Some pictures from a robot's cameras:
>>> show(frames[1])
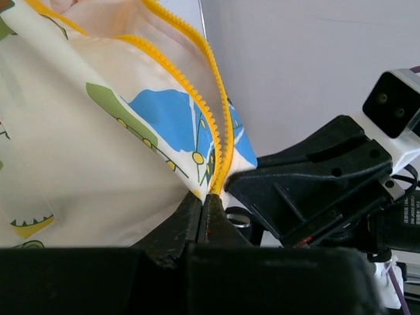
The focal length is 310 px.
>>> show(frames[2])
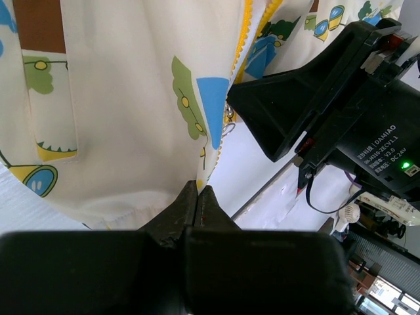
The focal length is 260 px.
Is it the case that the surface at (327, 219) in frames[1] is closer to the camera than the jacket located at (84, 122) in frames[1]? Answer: no
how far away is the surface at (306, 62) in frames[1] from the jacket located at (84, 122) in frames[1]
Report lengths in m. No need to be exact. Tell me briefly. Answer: Roughly 0.57 m in a straight line.
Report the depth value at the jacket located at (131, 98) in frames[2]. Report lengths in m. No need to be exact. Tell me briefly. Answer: Approximately 0.17 m.
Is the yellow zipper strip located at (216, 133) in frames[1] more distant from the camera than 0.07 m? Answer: yes
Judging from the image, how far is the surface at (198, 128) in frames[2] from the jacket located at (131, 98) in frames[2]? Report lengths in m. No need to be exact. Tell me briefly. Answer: About 0.05 m, straight-line.
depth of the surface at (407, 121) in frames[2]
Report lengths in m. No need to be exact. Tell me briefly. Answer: Its depth is about 0.15 m.
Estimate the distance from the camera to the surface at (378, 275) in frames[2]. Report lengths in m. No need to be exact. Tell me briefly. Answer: Somewhere near 4.02 m.
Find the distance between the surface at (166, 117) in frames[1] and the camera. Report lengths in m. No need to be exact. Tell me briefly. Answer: Somewhere near 0.14 m.
